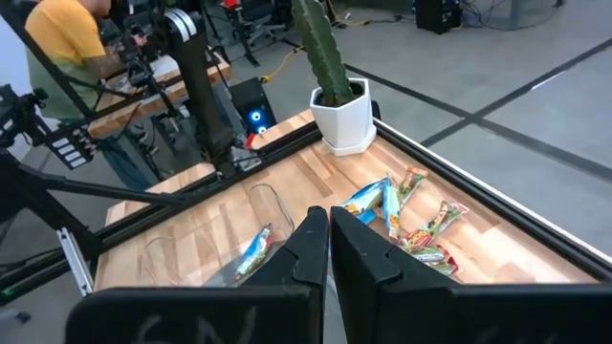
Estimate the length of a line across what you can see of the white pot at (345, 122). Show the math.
Actual size ≈ 12.4 cm
Opposite edges: (316, 121), (371, 113)
Size in pixels = √((371 − 316)² + (121 − 113)²) = 56 px
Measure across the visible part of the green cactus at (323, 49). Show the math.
Actual size ≈ 5.7 cm
Opposite edges: (308, 55), (335, 46)
Size in pixels = √((335 − 308)² + (55 − 46)²) = 28 px
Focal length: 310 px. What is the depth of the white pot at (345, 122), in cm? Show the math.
Depth = focal length × actual size / size in pixels = 310 × 12.4 / 56 = 68.6 cm
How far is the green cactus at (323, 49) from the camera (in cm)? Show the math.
Depth = focal length × actual size / size in pixels = 310 × 5.7 / 28 = 63.1 cm
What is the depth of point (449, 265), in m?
0.44
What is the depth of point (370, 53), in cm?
343.3
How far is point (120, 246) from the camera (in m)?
0.74
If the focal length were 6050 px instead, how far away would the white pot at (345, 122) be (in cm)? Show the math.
Depth = focal length × actual size / size in pixels = 6050 × 12.4 / 56 = 1339.6 cm
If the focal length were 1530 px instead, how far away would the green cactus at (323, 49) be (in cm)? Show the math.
Depth = focal length × actual size / size in pixels = 1530 × 5.7 / 28 = 311.5 cm
